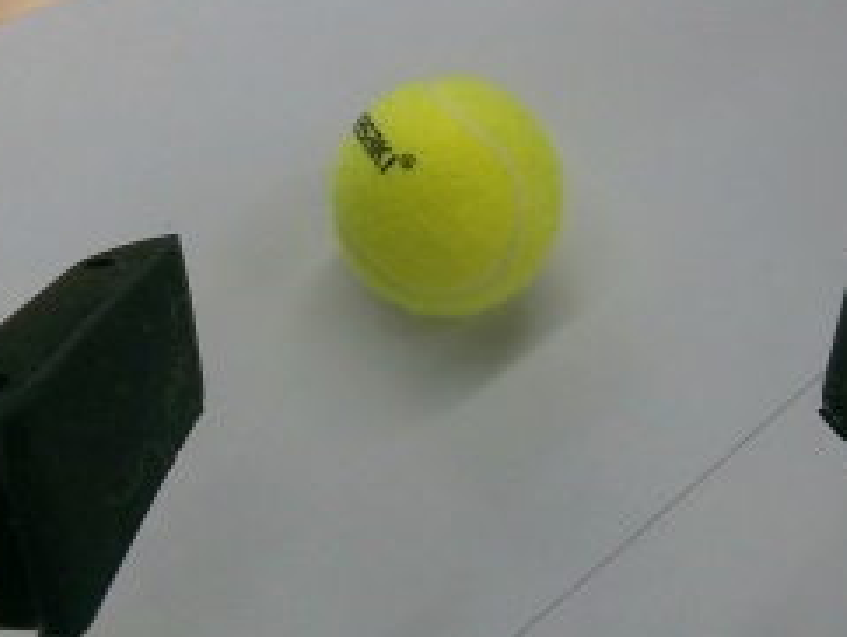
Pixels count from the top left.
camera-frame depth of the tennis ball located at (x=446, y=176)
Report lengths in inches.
Estimated at 7.4 in.

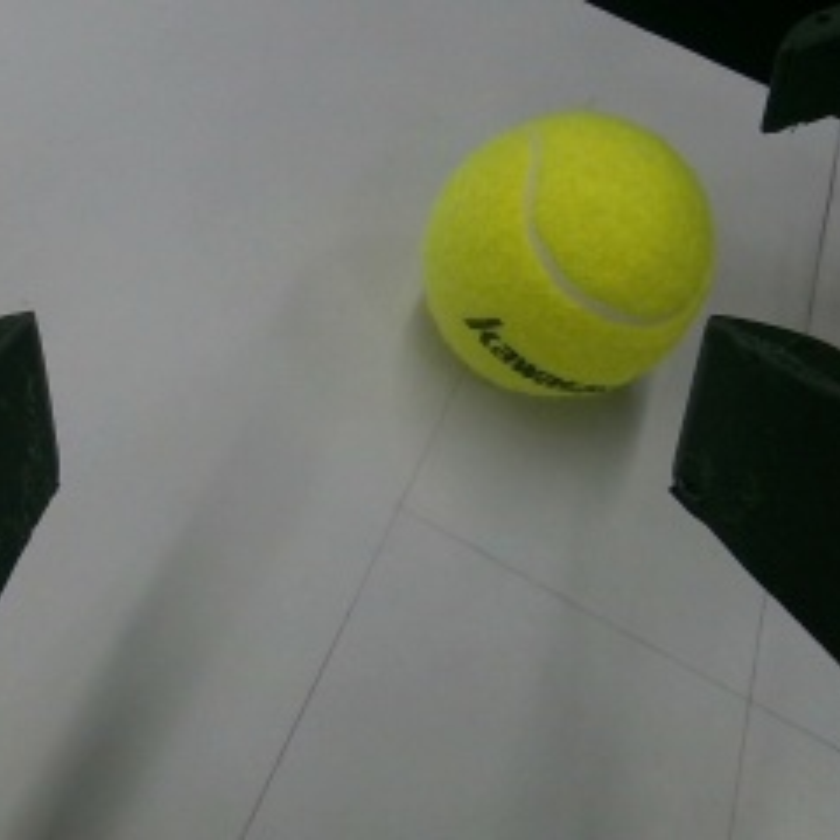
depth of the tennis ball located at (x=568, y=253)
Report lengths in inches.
Estimated at 6.1 in.

